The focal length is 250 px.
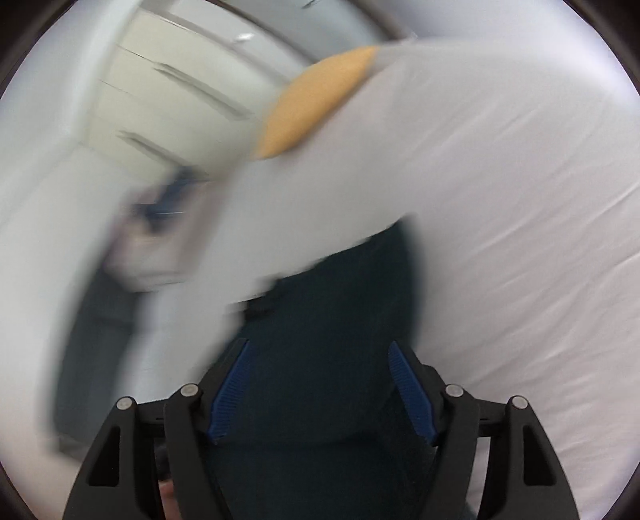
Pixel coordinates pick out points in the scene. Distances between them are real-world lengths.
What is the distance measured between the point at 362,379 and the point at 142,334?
1.58m

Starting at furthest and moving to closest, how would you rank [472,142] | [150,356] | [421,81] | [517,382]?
1. [150,356]
2. [421,81]
3. [472,142]
4. [517,382]

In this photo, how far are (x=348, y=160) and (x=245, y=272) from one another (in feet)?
0.91

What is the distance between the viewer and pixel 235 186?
112.3 centimetres

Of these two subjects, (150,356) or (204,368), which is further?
(150,356)

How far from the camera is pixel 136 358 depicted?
972 mm

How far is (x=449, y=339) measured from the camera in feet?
0.46

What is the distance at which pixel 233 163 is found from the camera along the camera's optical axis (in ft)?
6.59

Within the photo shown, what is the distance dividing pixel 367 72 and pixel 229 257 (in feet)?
1.97

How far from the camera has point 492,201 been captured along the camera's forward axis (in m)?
0.15

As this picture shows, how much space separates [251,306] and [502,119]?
405mm

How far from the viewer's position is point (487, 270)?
0.14 meters

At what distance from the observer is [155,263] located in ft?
3.35

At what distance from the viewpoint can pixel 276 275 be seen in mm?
352

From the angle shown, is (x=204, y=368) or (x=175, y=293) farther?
(x=175, y=293)

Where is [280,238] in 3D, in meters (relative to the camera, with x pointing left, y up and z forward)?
(0.069, 0.065, 0.404)

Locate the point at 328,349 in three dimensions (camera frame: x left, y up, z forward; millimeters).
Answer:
(-6, -60, 199)
